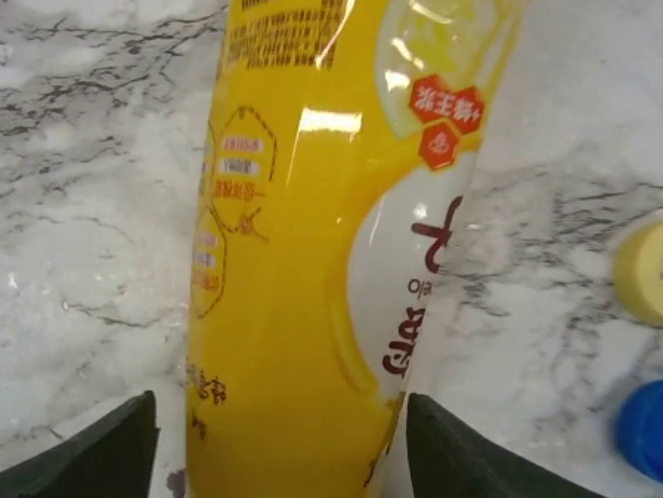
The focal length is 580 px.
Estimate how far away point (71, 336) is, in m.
0.174
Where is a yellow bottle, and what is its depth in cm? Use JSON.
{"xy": [355, 82], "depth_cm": 9.9}
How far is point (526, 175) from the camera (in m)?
0.167
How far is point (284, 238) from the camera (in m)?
0.107
